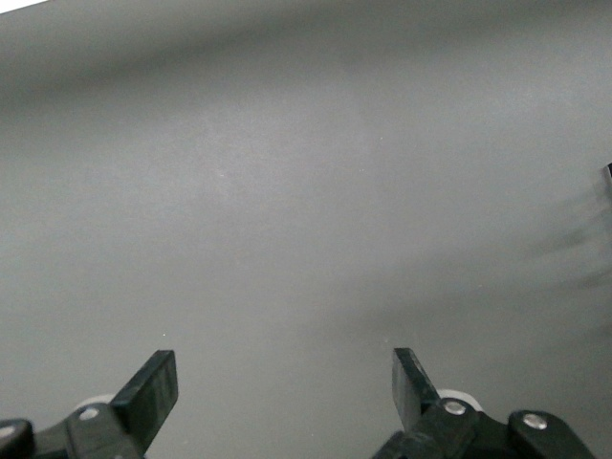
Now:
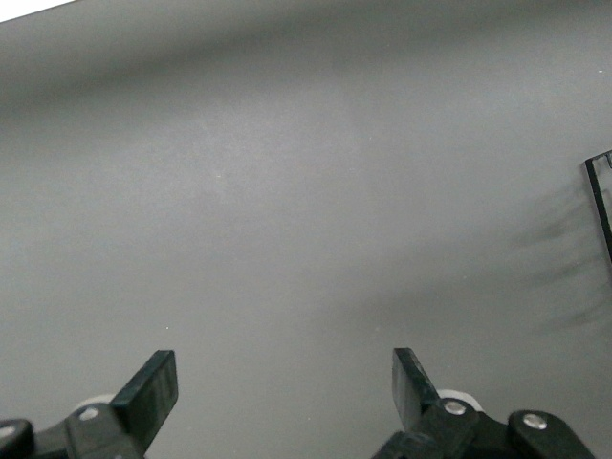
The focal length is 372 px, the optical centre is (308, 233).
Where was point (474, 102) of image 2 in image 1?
[491, 102]
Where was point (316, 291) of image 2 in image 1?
[321, 298]
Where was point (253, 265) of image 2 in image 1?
[256, 269]
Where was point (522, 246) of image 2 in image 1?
[541, 253]
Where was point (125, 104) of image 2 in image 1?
[126, 100]
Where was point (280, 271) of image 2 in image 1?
[285, 276]
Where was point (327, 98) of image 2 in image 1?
[337, 96]
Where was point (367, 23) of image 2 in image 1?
[379, 19]
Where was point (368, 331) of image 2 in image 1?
[377, 341]
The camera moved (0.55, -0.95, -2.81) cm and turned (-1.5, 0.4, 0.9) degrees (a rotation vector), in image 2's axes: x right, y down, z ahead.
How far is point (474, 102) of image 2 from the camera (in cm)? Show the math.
In image 1: (491, 102)
Lens distortion: small
With the camera's turn undone = (491, 102) rotated by (1.5, -0.4, -0.9) degrees = (487, 89)
Parallax in x = 487 - 474 = 13 px
Pixels from centre = 487 - 308 = 179 px
Depth = (focal length * move right - pixels from centre * move ahead) / parallax = (372 * 0.55 - 179 * (-2.81)) / 13 = (204.6 - (-502.99)) / 13 = 707.59 / 13 = 54.4 cm
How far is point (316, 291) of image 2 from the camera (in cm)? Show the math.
In image 1: (321, 298)
Lens distortion: small
With the camera's turn undone = (321, 298) rotated by (1.5, -0.4, -0.9) degrees = (319, 288)
Parallax in x = 319 - 316 = 3 px, too small to triangulate
Estimated depth ~ 57.2 cm
